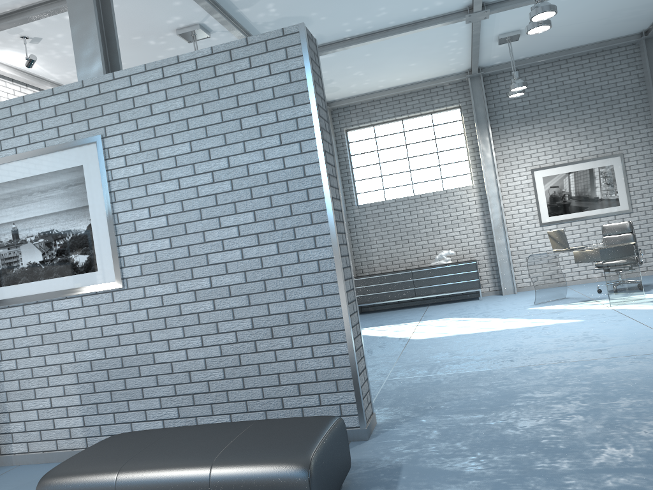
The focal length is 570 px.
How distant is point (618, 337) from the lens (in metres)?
5.07

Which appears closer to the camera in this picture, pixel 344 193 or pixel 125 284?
pixel 125 284

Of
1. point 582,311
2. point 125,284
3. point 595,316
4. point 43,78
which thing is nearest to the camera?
point 125,284

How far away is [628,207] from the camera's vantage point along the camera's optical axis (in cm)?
958

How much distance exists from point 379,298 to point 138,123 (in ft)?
23.1

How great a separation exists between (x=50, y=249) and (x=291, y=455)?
8.06ft

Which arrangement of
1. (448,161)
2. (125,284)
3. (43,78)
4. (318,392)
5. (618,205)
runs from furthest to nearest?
(448,161), (618,205), (43,78), (125,284), (318,392)

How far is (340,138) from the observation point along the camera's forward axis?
1079 centimetres

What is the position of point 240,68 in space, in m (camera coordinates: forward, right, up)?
(3.48, -0.53, 1.09)

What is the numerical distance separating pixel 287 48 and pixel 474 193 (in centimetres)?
740

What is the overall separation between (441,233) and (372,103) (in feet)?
9.06

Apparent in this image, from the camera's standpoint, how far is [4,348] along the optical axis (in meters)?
3.93

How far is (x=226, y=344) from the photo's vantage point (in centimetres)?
352

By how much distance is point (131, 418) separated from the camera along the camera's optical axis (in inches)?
145

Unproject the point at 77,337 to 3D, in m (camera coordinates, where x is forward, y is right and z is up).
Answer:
(3.78, -1.67, -0.62)

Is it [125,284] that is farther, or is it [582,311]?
[582,311]

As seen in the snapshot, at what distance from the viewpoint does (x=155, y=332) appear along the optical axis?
143 inches

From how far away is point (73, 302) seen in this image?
379 centimetres

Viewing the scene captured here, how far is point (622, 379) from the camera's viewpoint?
12.3 feet

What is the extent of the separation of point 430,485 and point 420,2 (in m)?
5.94

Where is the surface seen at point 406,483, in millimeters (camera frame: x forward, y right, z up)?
(2622, 371, -1104)

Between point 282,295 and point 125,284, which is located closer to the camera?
point 282,295

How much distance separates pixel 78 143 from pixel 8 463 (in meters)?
2.26
